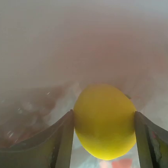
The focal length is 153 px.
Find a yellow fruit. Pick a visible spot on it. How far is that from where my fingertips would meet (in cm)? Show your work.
Where the fingertips would meet: pixel (105, 115), depth ~ 14.9 cm
Yellow fruit: pixel (104, 129), depth ~ 13.3 cm
Forward = object depth - fingertip depth = 13.3 - 14.9 = -1.6 cm
Right of the fingertips ~ 0.0 cm
Down from the fingertips ~ 1.0 cm
Distance = sqrt(forward**2 + right**2 + down**2) = sqrt((-1.6)**2 + 0.0**2 + 1.0**2) = 1.9 cm
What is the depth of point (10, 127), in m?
0.201
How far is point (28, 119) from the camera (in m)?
0.199
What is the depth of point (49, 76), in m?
0.174
